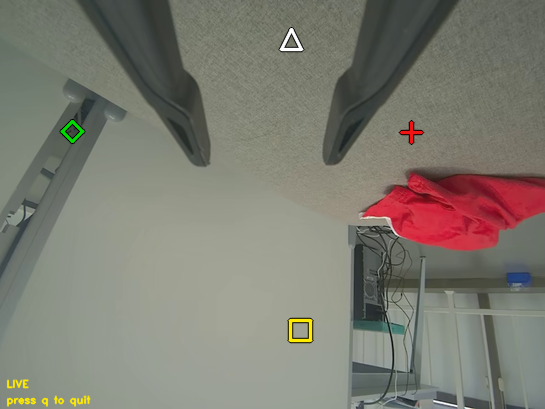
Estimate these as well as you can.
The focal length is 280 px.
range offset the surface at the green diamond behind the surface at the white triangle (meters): 0.324
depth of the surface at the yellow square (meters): 0.830
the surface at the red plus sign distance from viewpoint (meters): 0.263
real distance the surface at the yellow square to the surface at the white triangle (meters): 0.802
